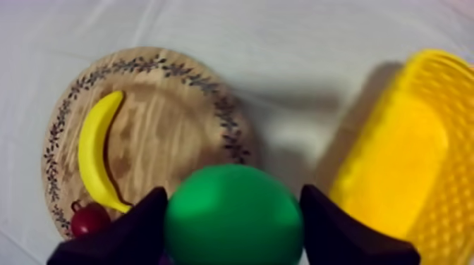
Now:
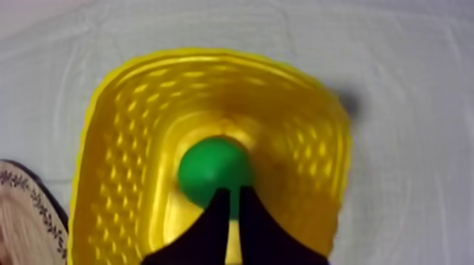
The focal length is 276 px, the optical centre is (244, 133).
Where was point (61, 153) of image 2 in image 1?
[270, 75]
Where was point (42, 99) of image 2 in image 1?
[257, 16]
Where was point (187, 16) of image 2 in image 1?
[408, 22]
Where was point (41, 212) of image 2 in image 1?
[224, 123]
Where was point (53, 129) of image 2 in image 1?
[266, 49]
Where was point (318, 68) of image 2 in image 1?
out of view
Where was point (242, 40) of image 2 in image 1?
hidden
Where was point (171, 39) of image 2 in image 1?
[396, 33]
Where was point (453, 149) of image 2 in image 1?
out of view
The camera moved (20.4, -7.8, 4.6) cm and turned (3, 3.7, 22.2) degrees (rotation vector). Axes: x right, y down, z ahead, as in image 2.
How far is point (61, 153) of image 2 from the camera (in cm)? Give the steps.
Same point in image 1: (270, 75)
Lens distortion: too large to triangulate
Depth ~ 27.4 cm
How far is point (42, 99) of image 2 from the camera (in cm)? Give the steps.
Same point in image 1: (257, 16)
Lens distortion: too large to triangulate
Depth ~ 28.4 cm
